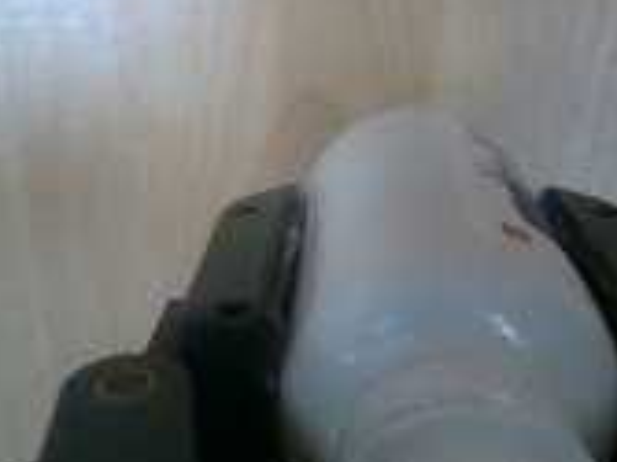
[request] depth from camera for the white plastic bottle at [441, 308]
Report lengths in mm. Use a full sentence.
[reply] From the viewpoint of this photo, the white plastic bottle at [441, 308] is 72mm away.
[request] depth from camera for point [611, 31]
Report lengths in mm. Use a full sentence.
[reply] From the viewpoint of this photo, point [611, 31] is 123mm away.
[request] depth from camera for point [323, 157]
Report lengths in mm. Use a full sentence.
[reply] From the viewpoint of this photo, point [323, 157] is 121mm away.
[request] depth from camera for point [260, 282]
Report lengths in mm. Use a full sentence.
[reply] From the viewpoint of this photo, point [260, 282] is 82mm away.
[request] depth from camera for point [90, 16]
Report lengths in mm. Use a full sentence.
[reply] From the viewpoint of this photo, point [90, 16] is 121mm away.
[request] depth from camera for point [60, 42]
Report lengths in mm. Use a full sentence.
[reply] From the viewpoint of this photo, point [60, 42] is 123mm away.
